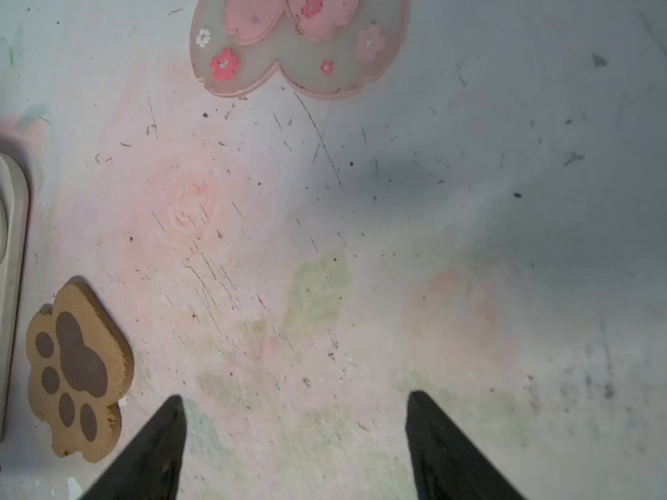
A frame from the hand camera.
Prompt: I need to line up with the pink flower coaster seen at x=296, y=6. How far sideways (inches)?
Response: 0.1 inches to the right

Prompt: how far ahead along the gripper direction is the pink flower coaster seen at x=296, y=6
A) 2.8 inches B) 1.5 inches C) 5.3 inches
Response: C

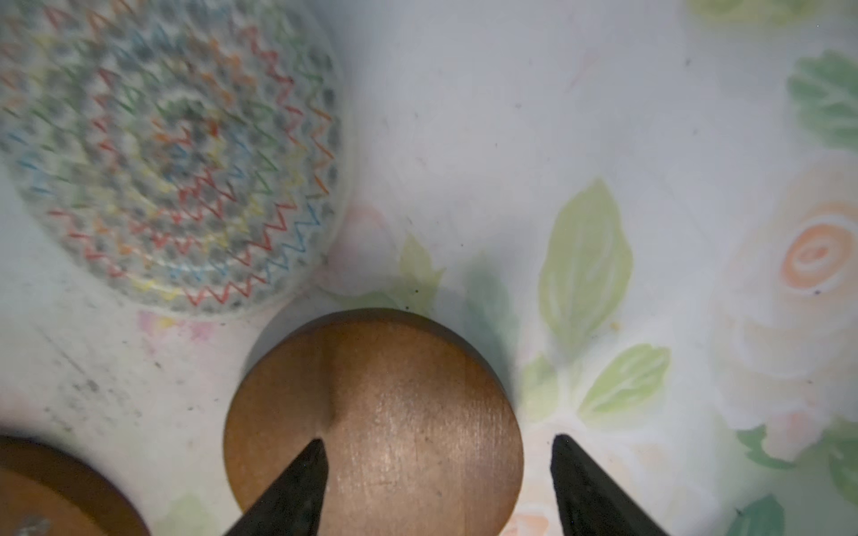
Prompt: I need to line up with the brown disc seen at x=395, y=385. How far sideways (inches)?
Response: 0.5 inches to the left

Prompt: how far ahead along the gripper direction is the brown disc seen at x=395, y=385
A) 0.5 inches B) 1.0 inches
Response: A

